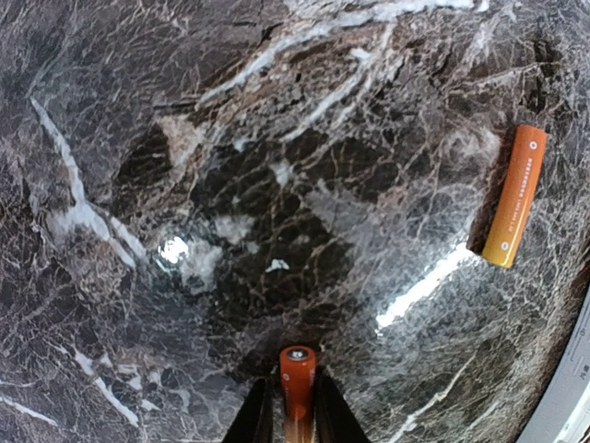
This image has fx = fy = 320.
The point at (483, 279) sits 9 centimetres from the camera.
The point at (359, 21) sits 7 centimetres from the camera.
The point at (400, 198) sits 8 centimetres from the camera.
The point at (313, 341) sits 9 centimetres from the camera.
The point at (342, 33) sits 8 centimetres from the camera.
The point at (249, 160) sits 8 centimetres from the camera.
